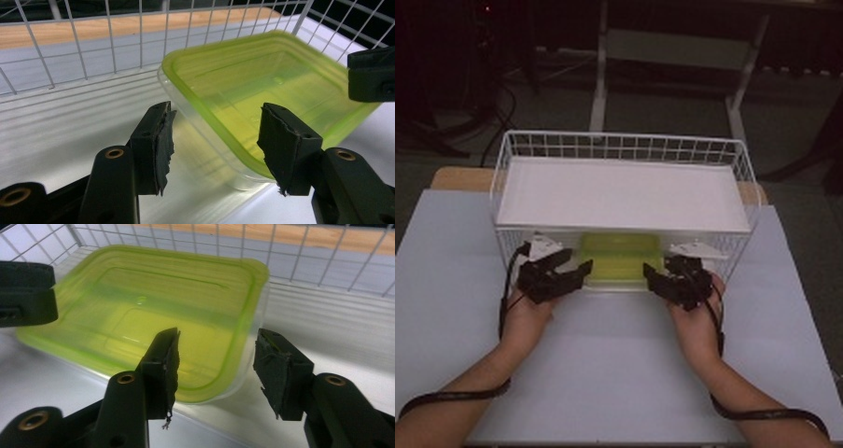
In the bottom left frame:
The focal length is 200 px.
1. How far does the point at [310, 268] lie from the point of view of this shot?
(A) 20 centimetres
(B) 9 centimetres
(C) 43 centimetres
A
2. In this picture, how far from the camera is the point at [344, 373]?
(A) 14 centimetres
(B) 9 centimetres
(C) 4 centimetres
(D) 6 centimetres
A
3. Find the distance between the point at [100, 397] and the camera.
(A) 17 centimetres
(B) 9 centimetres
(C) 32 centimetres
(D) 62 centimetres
A
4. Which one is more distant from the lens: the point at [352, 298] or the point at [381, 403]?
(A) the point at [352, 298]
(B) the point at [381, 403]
A
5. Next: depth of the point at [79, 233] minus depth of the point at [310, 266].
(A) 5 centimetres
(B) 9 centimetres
B
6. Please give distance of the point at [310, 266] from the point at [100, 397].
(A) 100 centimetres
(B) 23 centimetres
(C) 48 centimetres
B
